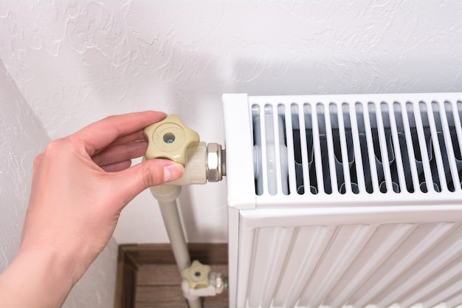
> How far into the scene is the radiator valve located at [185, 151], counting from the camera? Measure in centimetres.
About 66.1 cm from the camera.
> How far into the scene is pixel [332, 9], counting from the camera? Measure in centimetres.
About 64.7 cm from the camera.
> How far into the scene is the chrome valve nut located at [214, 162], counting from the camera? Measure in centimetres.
About 67.8 cm from the camera.
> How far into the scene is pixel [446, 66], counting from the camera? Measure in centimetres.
About 71.6 cm from the camera.
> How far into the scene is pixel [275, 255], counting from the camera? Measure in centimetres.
About 75.5 cm from the camera.
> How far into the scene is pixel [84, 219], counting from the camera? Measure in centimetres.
About 62.2 cm from the camera.
